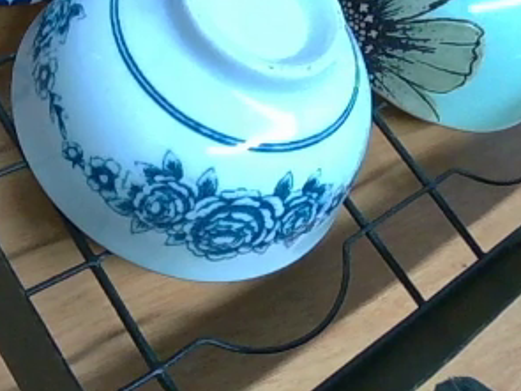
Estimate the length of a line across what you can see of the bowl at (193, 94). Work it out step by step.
Real size ≈ 10.4 cm
Opposite edges: (13, 106), (369, 106)
Size in the image = 369 - 13 = 356 px
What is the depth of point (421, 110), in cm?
25.9
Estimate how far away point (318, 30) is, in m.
0.186
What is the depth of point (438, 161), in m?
0.294
